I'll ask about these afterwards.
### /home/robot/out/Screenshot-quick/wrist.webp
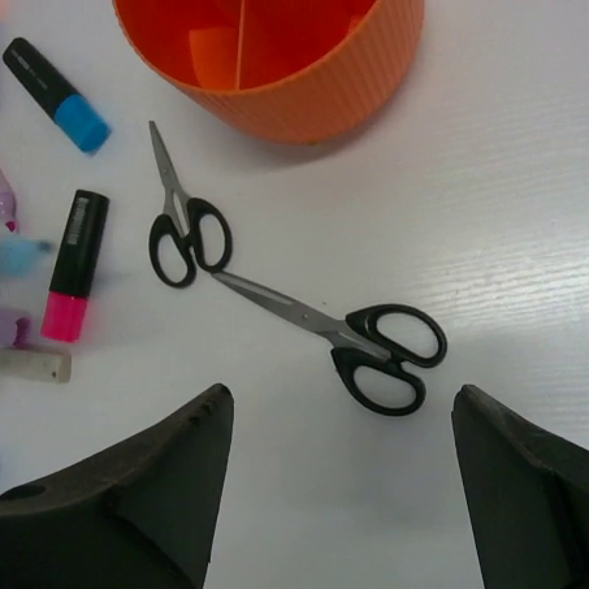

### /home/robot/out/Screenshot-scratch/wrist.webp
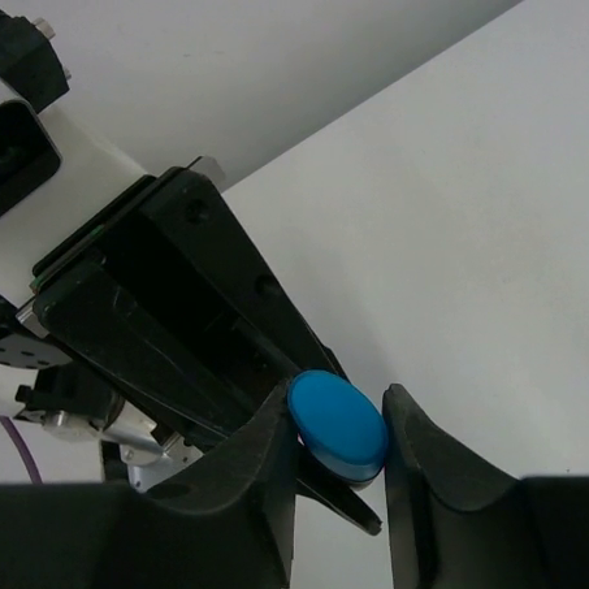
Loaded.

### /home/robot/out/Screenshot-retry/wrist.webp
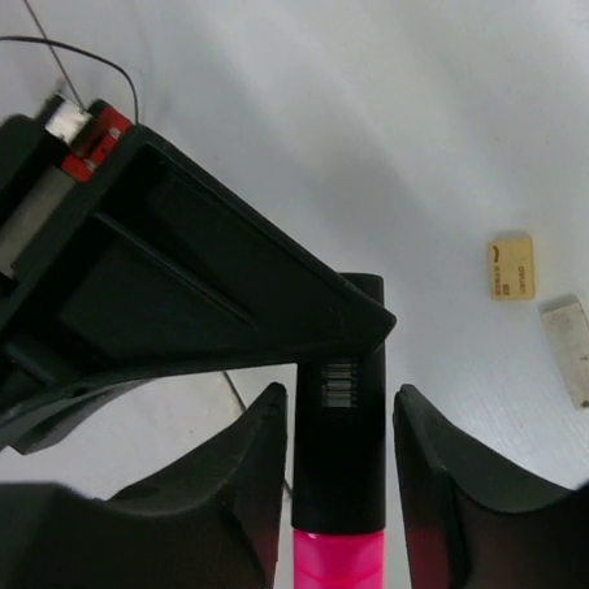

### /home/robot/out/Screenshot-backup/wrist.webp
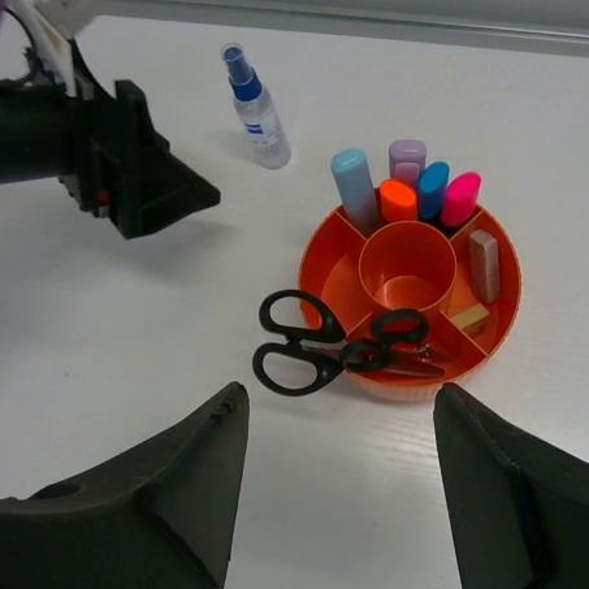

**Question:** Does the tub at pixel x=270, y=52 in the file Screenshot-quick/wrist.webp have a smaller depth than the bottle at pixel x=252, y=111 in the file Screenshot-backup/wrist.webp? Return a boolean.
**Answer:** True

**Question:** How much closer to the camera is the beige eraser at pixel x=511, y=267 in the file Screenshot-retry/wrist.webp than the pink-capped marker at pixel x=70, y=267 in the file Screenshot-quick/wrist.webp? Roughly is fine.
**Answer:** 7 cm

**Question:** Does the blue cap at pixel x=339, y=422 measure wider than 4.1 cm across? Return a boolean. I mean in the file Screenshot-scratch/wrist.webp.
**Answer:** False

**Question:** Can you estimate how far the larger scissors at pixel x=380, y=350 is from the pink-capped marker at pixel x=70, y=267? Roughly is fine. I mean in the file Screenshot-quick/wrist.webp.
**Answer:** Around 22 cm

